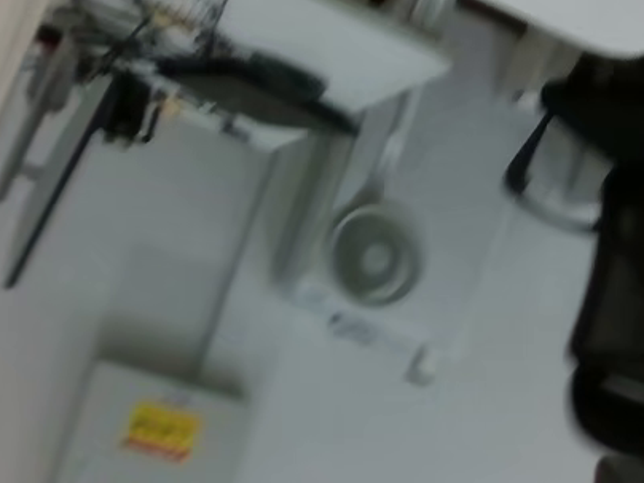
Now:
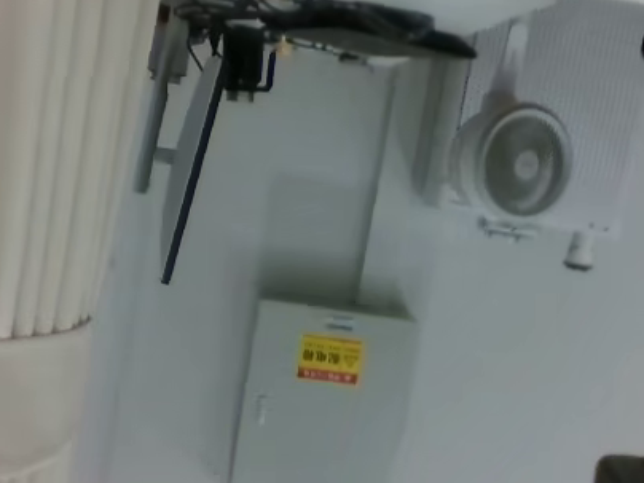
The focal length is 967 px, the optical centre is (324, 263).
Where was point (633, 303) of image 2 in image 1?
[463, 423]
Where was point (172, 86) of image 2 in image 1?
[48, 117]
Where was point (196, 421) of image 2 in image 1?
[3, 482]
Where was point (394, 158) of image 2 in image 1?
[258, 242]
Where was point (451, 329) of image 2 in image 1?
[287, 421]
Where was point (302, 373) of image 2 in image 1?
[129, 442]
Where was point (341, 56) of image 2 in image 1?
[224, 128]
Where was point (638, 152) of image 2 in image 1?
[487, 278]
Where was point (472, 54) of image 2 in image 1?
[356, 132]
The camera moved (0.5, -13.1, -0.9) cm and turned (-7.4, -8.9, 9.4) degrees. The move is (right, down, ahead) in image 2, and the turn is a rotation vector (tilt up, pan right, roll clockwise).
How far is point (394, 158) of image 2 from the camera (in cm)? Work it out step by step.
Same point in image 1: (258, 242)
Lens distortion: small
With the camera's turn undone = (258, 242) rotated by (7.4, 8.9, -9.4) degrees = (395, 115)
Parallax in y = 115 - 158 = -43 px
Pixels from centre = 115 - 263 = -148 px
Depth = (focal length · move down - pixels from centre · move ahead) / parallax = (967 · (-13.1) - (-148) · (-0.9)) / (-43) = (-12667.7 - 133.2) / (-43) = -12800.9 / (-43) = 297.7 cm
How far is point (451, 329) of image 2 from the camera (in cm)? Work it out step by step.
Same point in image 1: (287, 421)
Lens distortion: small
With the camera's turn undone = (287, 421) rotated by (7.4, 8.9, -9.4) degrees = (453, 287)
Parallax in y = 287 - 329 = -42 px
Pixels from centre = 287 - 263 = 24 px
Depth = (focal length · move down - pixels from centre · move ahead) / parallax = (967 · (-13.1) - 24 · (-0.9)) / (-42) = (-12667.7 - (-21.6)) / (-42) = -12646.1 / (-42) = 301.1 cm
